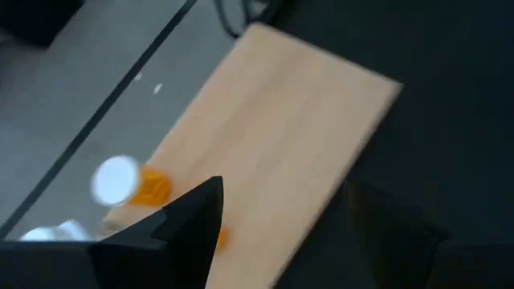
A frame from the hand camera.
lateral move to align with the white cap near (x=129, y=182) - 12.5 centimetres left
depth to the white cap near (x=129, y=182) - 22.9 centimetres
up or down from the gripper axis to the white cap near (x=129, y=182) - down
